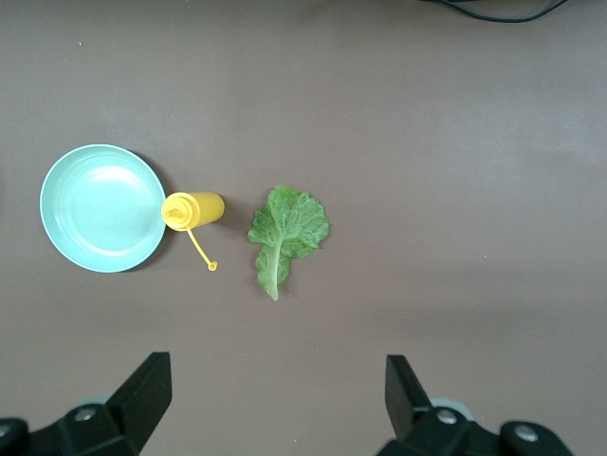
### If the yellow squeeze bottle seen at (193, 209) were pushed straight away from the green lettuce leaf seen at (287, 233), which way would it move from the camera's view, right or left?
Left.

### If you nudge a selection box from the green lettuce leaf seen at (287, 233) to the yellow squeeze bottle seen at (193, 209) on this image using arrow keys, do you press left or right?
Left.

